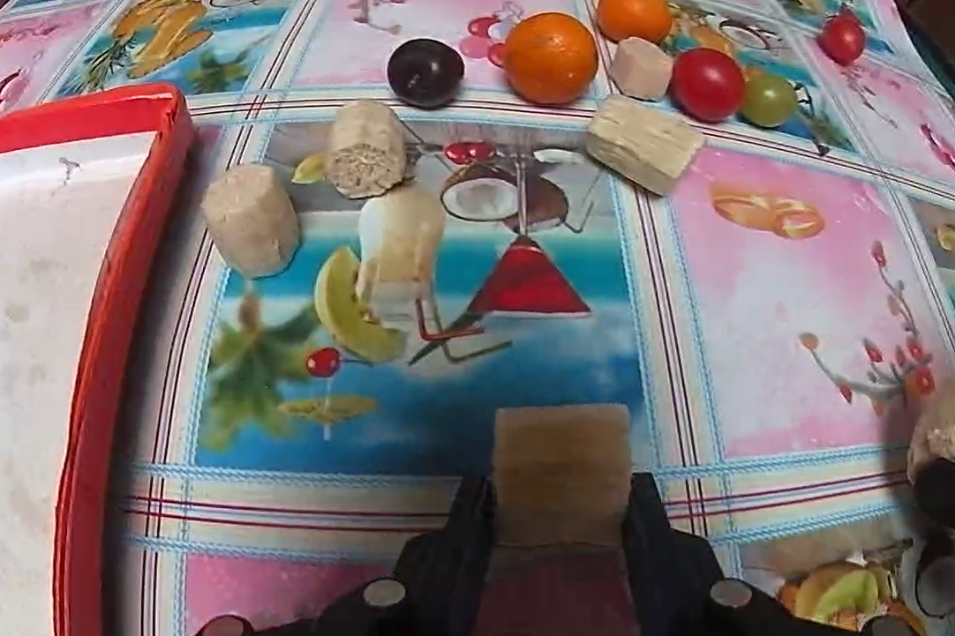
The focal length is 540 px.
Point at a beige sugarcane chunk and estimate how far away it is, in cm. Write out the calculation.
Location: (560, 467)
Opposite edges: (491, 479), (631, 474)
Span in the image = √((631 - 491)² + (479 - 474)²) = 140 px
Physical span ≈ 2.7 cm
Depth = focal length × physical span / span in the image = 540 × 2.7 / 140 = 10.4 cm
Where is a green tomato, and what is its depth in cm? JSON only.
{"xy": [770, 98], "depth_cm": 20.1}
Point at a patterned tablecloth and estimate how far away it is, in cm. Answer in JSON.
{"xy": [784, 290], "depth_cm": 17.5}
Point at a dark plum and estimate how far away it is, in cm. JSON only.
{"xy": [426, 71], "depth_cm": 16.4}
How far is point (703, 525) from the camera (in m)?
0.13
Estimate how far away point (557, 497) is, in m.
0.10
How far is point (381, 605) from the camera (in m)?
0.07
